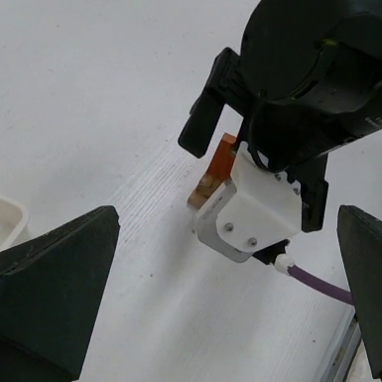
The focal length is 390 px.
### Measured only along the gripper's pointing direction, how far away from the fingertips is the wedge at (221, 162)? Use centimeters.
18.9cm

### Is the gripper more to the left than the wedge at (221, 162) is? Yes or no?
no

